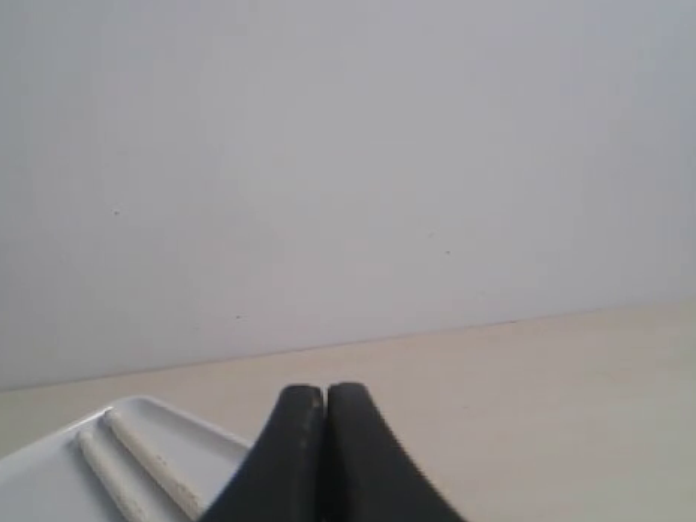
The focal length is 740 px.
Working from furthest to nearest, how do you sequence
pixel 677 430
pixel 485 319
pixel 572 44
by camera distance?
pixel 485 319 → pixel 572 44 → pixel 677 430

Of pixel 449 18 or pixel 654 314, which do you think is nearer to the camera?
pixel 449 18

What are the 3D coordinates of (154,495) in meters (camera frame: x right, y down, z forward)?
(-0.133, 0.162, 0.512)

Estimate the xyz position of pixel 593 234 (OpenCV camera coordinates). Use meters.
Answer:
(0.223, -0.025, 0.683)

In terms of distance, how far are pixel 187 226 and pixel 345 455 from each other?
0.589 metres

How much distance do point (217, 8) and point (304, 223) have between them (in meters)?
0.199

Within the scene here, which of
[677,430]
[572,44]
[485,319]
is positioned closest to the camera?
[677,430]

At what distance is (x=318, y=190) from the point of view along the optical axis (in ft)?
2.147

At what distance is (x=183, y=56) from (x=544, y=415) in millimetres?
403

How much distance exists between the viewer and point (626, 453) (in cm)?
50.8

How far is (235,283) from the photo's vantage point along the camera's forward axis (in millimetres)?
685

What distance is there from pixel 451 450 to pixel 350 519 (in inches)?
18.36

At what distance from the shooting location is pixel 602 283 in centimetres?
70.2

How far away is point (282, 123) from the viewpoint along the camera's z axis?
2.065 ft

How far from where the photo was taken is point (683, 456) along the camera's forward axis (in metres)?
0.499

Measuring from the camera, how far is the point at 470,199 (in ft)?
2.179

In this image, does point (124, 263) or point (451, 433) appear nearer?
point (451, 433)

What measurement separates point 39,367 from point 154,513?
0.282 meters

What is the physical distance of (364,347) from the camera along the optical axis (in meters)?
0.698

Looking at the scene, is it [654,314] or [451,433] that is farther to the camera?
[654,314]

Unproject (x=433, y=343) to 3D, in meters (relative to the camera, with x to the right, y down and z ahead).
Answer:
(0.079, 0.076, 0.692)

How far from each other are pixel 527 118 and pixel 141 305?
38.9 cm

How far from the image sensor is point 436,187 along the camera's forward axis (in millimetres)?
659
